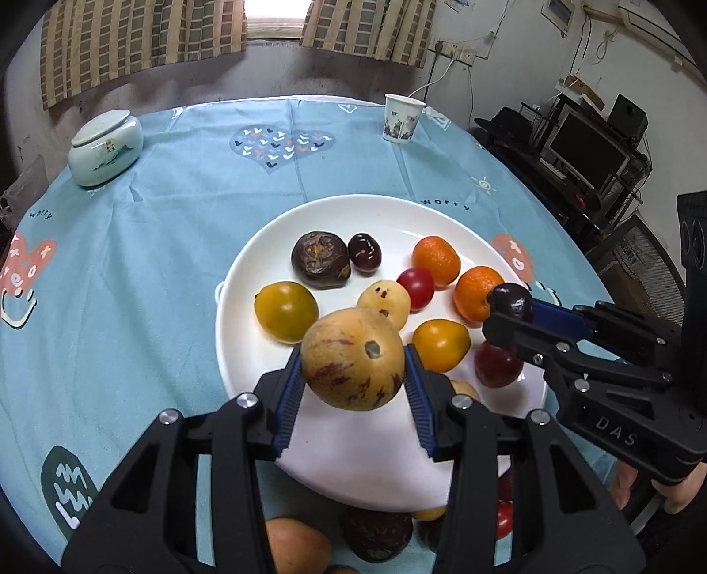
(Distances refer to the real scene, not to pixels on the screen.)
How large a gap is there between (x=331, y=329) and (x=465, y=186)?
36.2cm

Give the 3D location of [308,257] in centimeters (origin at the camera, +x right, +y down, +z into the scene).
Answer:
(-3.3, -1.7, 19.7)

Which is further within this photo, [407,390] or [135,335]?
[135,335]

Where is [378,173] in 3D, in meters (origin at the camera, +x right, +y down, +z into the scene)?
(0.034, -0.146, 0.350)

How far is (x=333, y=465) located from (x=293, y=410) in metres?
0.07

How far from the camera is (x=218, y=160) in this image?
1.020ft

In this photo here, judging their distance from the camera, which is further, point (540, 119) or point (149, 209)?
point (540, 119)

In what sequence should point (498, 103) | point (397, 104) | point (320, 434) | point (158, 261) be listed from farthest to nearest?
point (498, 103), point (397, 104), point (158, 261), point (320, 434)

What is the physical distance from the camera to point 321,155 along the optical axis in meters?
0.36

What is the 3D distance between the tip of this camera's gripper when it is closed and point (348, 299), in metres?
0.08

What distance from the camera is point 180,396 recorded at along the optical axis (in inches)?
5.54

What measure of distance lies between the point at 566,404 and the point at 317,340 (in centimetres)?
10.1

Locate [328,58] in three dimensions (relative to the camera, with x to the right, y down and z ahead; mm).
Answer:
(-93, -829, 763)

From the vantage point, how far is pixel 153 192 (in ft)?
0.82

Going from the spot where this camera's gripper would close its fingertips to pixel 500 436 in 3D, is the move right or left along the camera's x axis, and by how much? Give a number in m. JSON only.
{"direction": "right", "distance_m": 0.044}

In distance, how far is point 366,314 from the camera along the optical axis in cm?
11.2

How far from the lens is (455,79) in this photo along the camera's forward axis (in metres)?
0.92

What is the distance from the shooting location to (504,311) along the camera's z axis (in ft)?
0.44

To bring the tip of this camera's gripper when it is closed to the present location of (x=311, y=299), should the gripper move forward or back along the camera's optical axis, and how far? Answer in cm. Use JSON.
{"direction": "forward", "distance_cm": 3.7}

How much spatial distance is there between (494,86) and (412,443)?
1484 mm

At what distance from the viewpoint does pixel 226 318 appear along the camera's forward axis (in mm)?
152

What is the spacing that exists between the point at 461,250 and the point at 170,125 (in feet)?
1.73

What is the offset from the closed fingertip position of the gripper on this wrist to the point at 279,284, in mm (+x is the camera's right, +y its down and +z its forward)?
(-45, -32, 33)

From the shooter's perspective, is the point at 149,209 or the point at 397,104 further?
the point at 397,104

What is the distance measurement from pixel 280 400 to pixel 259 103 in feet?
1.87

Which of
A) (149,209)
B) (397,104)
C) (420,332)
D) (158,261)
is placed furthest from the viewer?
(397,104)

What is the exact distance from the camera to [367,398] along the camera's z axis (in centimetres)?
9.5
